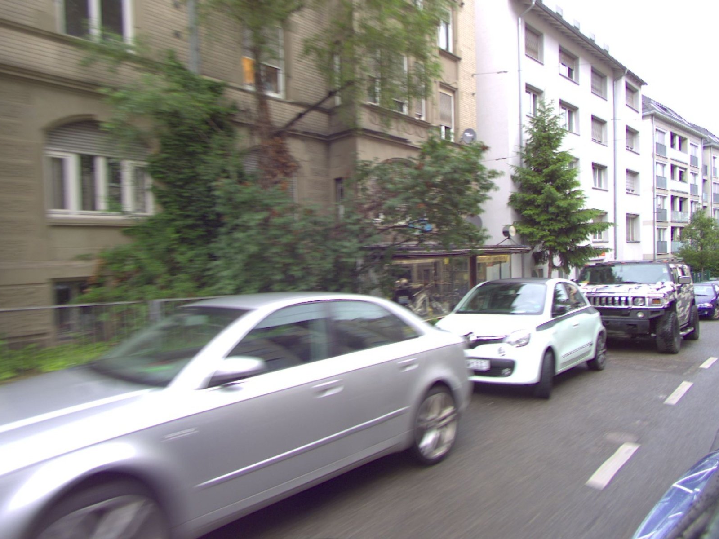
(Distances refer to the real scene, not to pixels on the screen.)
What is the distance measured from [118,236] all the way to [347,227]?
4724 mm

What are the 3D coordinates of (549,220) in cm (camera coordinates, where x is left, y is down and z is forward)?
(-826, -207, 2007)

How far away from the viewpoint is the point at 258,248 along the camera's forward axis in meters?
7.33

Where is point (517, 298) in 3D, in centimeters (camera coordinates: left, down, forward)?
(-295, 52, 860)

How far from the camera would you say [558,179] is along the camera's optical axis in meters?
20.4

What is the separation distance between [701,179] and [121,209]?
5779cm

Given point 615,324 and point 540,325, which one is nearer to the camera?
point 540,325

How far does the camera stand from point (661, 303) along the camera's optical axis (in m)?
9.28

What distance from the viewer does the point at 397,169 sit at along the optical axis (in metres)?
9.13

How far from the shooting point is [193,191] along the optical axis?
962cm

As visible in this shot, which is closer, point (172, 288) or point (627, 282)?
point (172, 288)

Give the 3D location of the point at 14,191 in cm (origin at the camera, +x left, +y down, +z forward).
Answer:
(606, -133, 743)

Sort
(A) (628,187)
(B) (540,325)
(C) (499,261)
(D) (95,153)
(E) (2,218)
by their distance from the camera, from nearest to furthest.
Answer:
(B) (540,325) → (E) (2,218) → (D) (95,153) → (C) (499,261) → (A) (628,187)

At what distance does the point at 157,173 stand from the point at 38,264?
113 inches

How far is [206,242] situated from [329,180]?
447 centimetres

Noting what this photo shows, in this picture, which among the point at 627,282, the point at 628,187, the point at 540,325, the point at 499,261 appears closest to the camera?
the point at 540,325

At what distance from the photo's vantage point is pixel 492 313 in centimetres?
640

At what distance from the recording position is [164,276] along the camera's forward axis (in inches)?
312

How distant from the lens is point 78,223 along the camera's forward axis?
8.23 meters

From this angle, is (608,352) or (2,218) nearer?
(2,218)

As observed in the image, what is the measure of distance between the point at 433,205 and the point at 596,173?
979 inches

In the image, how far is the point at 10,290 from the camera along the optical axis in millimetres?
7336

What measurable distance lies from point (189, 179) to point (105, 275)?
8.76ft
